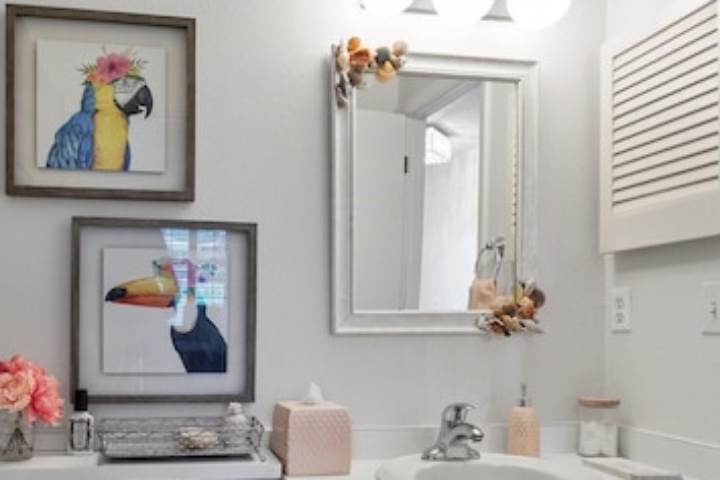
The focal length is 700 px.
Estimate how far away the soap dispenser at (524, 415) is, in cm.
174.9
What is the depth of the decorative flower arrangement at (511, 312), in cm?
177.8
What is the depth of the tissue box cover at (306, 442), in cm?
156.2
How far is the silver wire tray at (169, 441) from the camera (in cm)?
157.9
